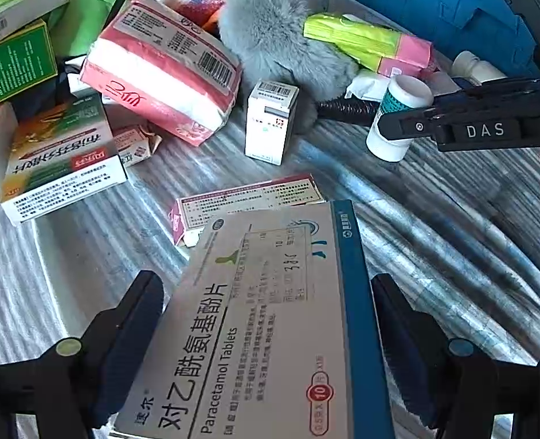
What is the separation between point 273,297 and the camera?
11.3cm

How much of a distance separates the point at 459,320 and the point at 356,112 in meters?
0.200

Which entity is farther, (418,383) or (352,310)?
(352,310)

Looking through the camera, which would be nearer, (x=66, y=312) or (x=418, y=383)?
(x=418, y=383)

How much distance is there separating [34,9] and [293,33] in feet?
0.749

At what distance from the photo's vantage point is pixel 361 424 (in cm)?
6.9

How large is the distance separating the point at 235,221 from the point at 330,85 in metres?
0.166

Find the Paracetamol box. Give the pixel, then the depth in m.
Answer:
[263,343], 0.097 m

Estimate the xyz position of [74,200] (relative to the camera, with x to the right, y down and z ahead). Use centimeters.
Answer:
(-12.1, -1.0, 19.5)

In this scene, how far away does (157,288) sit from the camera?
11.3 cm

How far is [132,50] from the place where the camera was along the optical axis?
212 millimetres

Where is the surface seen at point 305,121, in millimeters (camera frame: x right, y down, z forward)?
(31, -85, 297)

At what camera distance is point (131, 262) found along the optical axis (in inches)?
8.67

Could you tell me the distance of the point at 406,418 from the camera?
6.96 inches

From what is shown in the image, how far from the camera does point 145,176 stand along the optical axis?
0.862 feet

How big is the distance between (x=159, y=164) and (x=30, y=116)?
0.475ft

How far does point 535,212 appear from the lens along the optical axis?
28.4cm

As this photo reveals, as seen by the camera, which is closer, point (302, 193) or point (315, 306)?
point (315, 306)
